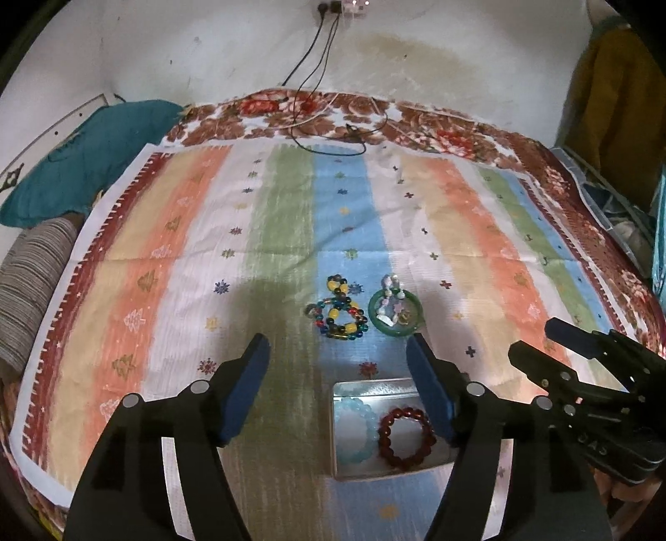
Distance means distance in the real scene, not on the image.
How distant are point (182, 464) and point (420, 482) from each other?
260 millimetres

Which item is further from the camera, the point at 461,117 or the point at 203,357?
the point at 461,117

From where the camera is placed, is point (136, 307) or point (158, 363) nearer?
point (158, 363)

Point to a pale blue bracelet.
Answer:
[352,429]

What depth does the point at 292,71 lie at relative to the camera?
2.245ft

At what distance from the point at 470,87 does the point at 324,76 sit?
578 millimetres

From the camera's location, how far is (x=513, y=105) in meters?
0.737

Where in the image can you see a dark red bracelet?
(406, 433)

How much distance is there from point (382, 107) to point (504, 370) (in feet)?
2.789

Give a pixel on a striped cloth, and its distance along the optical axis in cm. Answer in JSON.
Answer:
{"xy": [258, 233], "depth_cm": 39.6}

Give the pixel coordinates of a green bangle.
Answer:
[396,312]

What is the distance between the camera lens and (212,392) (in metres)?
0.072

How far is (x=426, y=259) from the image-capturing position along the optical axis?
0.397 m

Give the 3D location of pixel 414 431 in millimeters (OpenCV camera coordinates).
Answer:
(84, 172, 234)

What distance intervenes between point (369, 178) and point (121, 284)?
525 mm

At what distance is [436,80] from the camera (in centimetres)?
71.1

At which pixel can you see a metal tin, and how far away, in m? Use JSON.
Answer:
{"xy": [354, 470], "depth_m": 0.202}

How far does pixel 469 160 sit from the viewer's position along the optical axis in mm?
699

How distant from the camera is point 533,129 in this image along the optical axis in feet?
2.650

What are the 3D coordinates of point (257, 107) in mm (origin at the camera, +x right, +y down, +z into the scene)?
(-272, -569, 709)

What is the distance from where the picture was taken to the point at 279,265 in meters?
0.362

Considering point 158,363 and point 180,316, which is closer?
point 158,363
